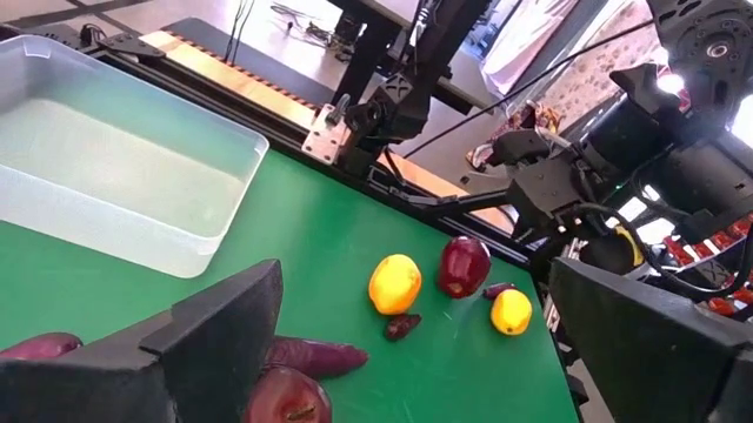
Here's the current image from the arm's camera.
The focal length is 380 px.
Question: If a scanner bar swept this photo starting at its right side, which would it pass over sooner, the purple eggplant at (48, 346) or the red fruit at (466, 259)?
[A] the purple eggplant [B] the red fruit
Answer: [B]

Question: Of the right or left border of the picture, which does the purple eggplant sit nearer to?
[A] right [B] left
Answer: [B]

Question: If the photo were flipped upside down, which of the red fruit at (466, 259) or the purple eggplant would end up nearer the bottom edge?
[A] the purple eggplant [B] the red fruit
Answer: [B]

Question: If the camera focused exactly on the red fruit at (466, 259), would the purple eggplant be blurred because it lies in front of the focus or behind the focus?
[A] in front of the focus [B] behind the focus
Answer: [A]

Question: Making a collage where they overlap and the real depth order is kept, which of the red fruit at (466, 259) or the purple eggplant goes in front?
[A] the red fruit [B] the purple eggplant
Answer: [B]

